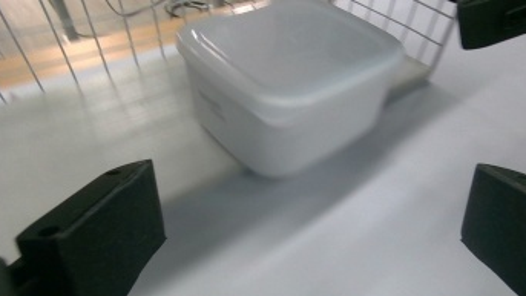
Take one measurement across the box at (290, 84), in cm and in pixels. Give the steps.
Physical size ≈ 14.4 cm
Endpoints: (193, 110), (406, 55)
Size in the image = √((406 − 193)² + (110 − 55)²) = 220 px
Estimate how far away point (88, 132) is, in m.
0.23
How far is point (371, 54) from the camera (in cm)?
20.1
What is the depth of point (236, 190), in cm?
22.7
